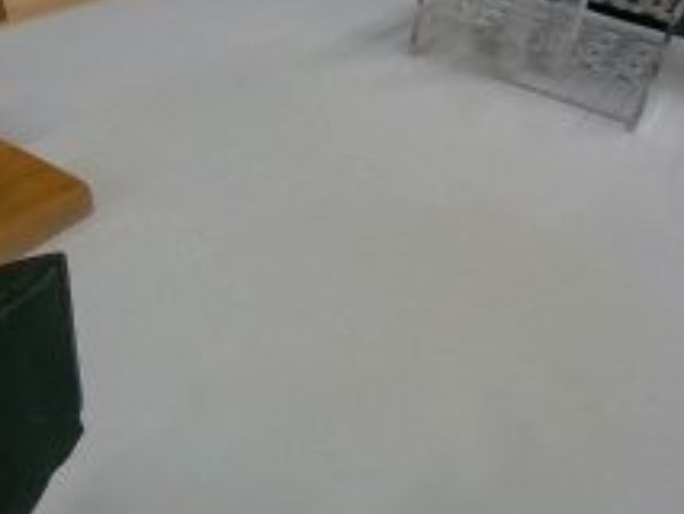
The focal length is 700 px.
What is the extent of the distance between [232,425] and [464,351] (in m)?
0.091

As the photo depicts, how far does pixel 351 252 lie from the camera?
0.300 meters

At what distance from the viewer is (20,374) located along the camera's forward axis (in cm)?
7.5

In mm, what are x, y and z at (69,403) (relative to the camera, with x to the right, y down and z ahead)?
(-33, 18, 85)

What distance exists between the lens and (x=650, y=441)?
0.240m

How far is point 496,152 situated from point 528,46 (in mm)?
108

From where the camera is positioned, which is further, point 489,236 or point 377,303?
point 489,236

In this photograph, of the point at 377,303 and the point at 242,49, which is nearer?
the point at 377,303

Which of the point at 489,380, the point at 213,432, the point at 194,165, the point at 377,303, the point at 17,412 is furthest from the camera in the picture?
the point at 194,165

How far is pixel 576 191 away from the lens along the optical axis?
359 mm

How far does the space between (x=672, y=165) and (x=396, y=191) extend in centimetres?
16.9

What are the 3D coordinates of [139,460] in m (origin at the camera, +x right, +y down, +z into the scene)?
(-0.062, 0.062, 0.212)

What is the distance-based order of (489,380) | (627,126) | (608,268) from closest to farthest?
1. (489,380)
2. (608,268)
3. (627,126)

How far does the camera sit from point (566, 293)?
29.5 cm

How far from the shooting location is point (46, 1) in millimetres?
520

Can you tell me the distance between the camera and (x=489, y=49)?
0.457 meters

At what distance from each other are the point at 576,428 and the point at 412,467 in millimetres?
62

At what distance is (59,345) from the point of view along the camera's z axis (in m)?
0.083

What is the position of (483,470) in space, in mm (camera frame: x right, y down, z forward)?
(45, 68, 223)

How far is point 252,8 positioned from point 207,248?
275 millimetres

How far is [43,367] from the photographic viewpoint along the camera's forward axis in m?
0.079

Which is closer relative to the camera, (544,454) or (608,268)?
(544,454)

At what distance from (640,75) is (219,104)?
0.241 m
